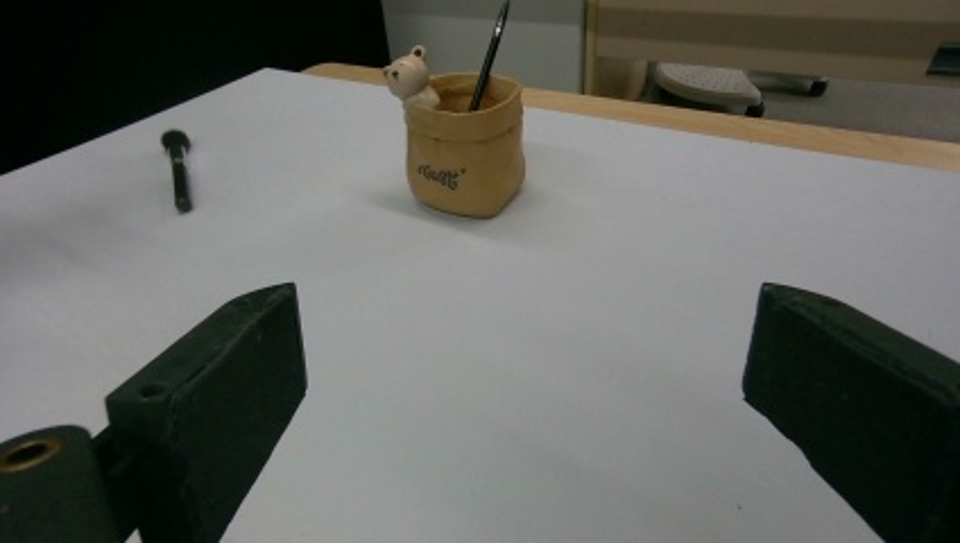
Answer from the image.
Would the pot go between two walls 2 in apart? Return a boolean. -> False
